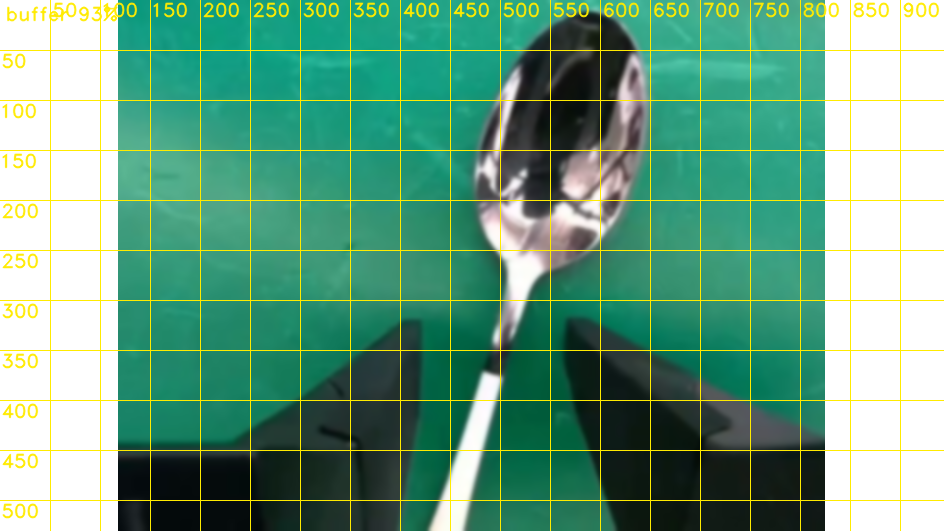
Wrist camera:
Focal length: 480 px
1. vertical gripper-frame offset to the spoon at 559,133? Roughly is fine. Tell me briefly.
Roughly 44 mm up.
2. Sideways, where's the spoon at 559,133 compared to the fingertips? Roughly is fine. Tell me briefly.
12 mm to the right.
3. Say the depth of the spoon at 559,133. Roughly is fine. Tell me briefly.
Looks like 107 mm.
